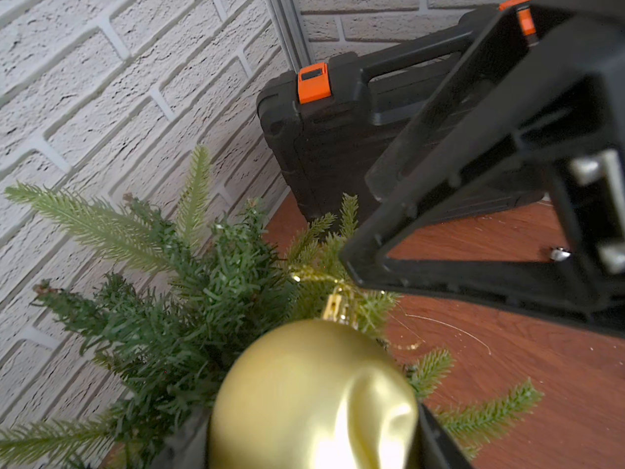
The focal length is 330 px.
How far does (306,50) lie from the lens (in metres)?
0.633

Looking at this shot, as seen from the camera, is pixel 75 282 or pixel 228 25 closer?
pixel 75 282

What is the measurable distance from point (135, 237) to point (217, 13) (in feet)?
1.393

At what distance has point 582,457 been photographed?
36.4 cm

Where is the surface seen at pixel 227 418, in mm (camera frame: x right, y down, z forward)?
(-20, 40, 79)

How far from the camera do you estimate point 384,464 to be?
0.244 feet

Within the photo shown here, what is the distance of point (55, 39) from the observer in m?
0.346

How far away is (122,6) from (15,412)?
486 millimetres

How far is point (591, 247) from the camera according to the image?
0.074 m

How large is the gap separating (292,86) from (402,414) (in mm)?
376

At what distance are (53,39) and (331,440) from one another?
453 mm

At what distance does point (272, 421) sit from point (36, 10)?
0.443 m

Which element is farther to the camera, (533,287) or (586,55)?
(533,287)

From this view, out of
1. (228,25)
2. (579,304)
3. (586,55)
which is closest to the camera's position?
(586,55)

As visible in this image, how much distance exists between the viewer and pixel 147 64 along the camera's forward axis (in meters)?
0.431

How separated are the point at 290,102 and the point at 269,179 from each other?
0.979 ft

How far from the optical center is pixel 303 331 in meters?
0.087

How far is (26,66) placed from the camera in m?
0.334

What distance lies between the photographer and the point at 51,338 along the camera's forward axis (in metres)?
0.432

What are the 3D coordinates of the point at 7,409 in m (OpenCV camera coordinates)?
(-0.375, 0.201, 0.413)

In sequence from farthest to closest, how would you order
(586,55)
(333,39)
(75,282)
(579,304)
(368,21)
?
1. (333,39)
2. (368,21)
3. (75,282)
4. (579,304)
5. (586,55)

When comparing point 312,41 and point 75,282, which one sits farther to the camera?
point 312,41

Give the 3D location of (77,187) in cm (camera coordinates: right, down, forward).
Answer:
(-28.9, -5.5, 40.9)
